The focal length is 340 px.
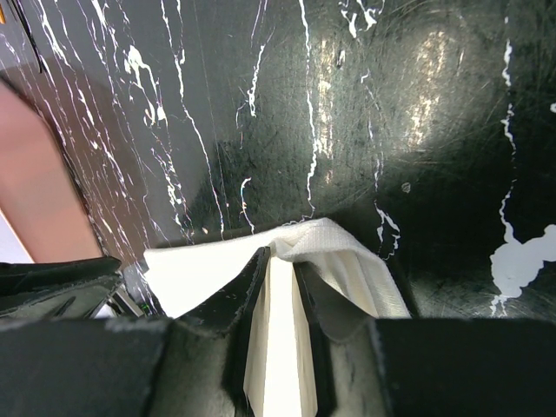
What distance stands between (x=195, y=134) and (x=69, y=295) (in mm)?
184

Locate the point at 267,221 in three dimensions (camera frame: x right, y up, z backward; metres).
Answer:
(-0.007, -0.004, -0.159)

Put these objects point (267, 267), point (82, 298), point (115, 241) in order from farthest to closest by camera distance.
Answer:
point (115, 241) > point (82, 298) > point (267, 267)

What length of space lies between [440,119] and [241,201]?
103 mm

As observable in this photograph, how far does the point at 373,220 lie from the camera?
0.372 ft

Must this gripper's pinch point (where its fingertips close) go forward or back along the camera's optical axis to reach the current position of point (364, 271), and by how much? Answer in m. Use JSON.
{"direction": "back", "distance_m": 0.026}

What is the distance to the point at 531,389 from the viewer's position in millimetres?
30

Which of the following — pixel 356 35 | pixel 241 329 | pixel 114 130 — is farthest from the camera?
pixel 114 130

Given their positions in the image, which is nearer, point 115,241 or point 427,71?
point 427,71

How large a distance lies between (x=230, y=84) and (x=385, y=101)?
6.7 centimetres

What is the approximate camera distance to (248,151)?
5.71 inches

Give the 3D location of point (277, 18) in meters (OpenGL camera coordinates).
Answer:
(-0.001, 0.059, -0.104)

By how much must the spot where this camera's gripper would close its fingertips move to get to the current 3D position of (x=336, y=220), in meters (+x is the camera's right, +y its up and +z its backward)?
(0.022, 0.016, 0.023)

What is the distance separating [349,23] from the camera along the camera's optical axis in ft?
0.291

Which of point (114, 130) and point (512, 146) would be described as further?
point (114, 130)

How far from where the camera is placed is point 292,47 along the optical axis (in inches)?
4.12

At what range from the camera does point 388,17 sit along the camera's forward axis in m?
0.081

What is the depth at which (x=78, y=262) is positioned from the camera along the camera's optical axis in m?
0.281

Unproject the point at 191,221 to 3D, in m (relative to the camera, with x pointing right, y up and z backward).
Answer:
(-0.059, -0.006, -0.223)

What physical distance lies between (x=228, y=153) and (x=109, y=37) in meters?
0.104

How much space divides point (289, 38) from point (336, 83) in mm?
21

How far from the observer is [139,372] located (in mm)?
31

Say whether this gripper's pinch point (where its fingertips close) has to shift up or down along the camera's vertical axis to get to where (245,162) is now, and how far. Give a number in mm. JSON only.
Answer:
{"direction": "up", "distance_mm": 41}

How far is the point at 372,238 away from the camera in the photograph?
4.62 inches

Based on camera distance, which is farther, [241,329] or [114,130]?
[114,130]

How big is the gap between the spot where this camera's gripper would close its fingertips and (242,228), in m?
0.037

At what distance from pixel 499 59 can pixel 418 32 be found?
0.062 ft
